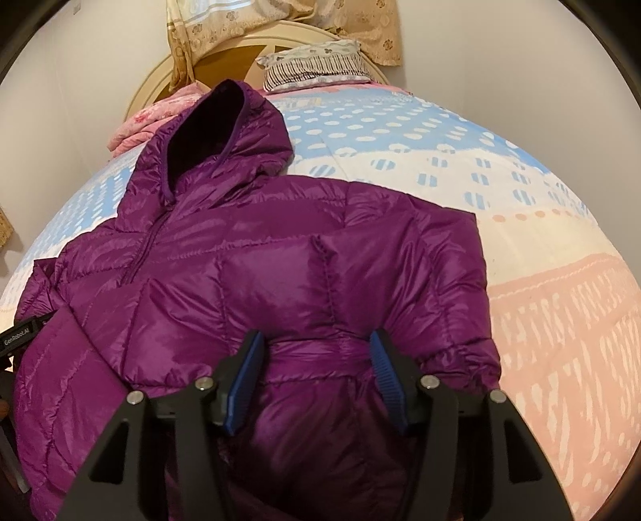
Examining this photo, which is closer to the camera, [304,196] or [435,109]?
[304,196]

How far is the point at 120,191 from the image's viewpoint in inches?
15.10

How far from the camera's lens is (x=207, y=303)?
0.124m

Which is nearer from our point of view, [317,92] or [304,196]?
[304,196]

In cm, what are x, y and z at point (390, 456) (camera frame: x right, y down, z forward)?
(3.1, 7.2, 7.3)

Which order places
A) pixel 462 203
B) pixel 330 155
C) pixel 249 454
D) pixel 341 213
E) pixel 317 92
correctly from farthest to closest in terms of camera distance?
pixel 317 92
pixel 330 155
pixel 462 203
pixel 341 213
pixel 249 454

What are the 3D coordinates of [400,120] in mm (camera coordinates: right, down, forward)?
(171, -301, 396)

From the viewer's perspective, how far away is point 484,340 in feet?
0.309

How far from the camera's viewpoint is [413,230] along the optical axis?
0.134 metres

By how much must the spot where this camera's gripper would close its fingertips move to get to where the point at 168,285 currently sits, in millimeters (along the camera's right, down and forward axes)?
(-89, -29, 1)

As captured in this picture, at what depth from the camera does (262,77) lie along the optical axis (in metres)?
1.096

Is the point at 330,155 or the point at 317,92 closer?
the point at 330,155

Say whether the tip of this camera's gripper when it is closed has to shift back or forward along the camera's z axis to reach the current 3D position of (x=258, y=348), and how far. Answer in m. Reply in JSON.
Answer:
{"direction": "back", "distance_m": 0.027}

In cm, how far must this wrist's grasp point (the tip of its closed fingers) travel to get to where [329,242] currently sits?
5.3

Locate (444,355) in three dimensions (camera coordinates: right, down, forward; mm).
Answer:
(61, 38, 97)

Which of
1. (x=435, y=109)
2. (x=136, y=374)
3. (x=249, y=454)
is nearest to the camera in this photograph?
(x=249, y=454)

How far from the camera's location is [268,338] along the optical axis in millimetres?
119

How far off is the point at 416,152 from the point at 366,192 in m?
0.170

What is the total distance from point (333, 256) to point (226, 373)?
0.077 metres

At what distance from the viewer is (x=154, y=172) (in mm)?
247

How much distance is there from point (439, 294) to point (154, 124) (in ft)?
4.386

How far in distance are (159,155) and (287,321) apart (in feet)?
0.940

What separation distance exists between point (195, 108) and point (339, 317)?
0.318 metres

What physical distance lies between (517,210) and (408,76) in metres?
1.581

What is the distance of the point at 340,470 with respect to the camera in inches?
2.84

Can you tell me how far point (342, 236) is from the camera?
13.2 centimetres

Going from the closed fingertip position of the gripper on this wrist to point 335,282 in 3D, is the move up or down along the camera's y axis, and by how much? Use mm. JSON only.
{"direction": "up", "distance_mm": 32}
